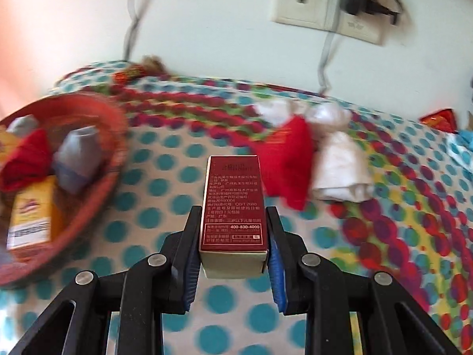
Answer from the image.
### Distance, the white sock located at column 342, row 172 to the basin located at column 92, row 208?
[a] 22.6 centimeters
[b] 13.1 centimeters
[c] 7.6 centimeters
[a] 22.6 centimeters

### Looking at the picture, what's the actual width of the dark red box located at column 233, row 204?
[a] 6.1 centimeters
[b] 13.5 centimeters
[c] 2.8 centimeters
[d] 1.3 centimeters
[c] 2.8 centimeters

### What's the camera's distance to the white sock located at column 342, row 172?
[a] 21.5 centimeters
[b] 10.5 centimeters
[a] 21.5 centimeters

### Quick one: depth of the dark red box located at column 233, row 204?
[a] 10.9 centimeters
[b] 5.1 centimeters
[a] 10.9 centimeters

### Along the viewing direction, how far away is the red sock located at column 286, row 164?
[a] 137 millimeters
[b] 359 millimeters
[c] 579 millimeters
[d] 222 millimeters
[d] 222 millimeters

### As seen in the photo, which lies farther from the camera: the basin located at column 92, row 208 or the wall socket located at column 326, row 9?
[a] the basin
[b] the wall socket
[b] the wall socket

